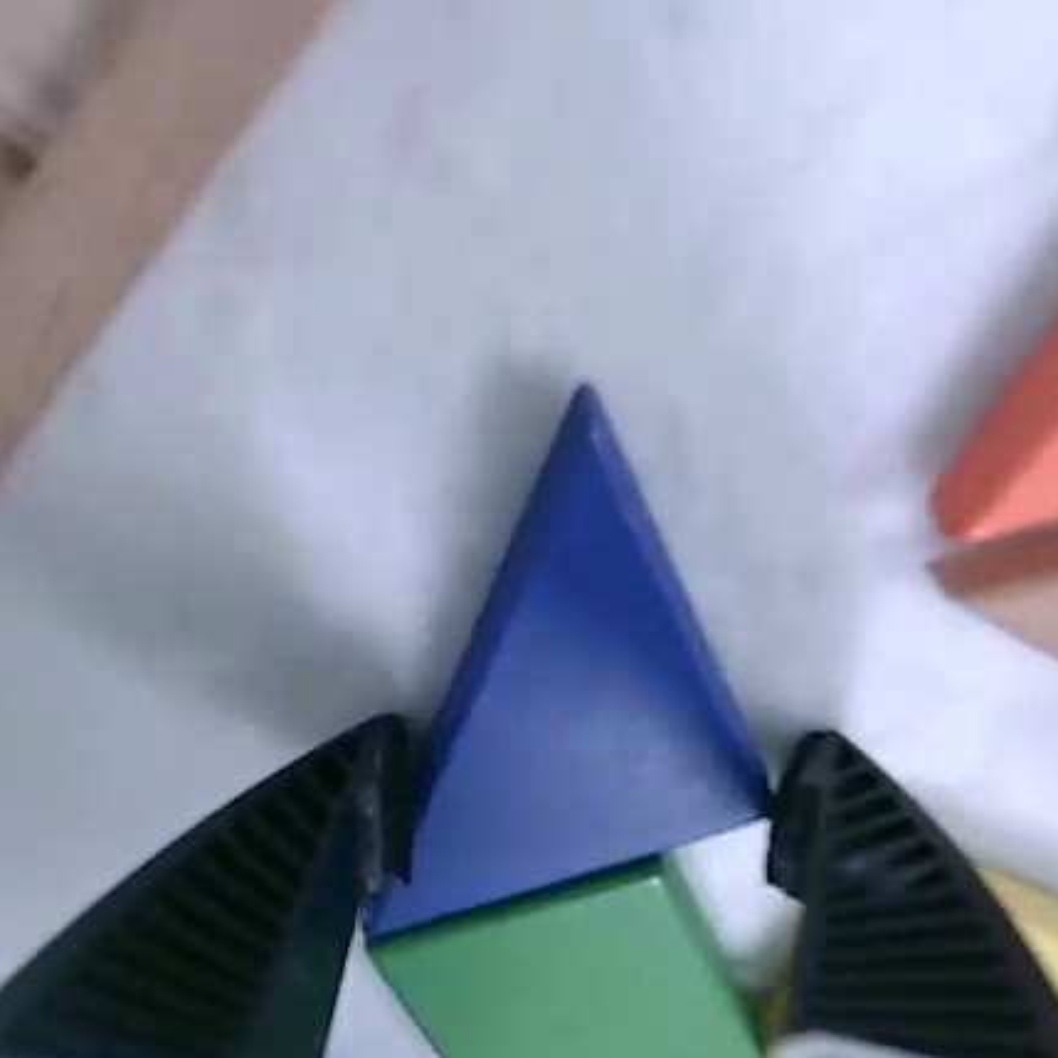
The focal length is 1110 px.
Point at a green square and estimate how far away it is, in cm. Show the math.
Position in the image: (575, 997)
Opposite edges: (434, 1045), (720, 959)
Size in pixels = sqrt((720 - 434)**2 + (1045 - 959)**2) = 299 px
Real size ~ 3.4 cm
Depth = focal length * real size / size in pixels = 1110 * 3.4 / 299 = 12.6 cm
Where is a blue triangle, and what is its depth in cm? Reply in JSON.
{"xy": [593, 750], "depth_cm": 10.7}
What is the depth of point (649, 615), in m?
0.10
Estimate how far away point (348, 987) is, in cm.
13.5
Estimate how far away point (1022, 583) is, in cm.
9.5
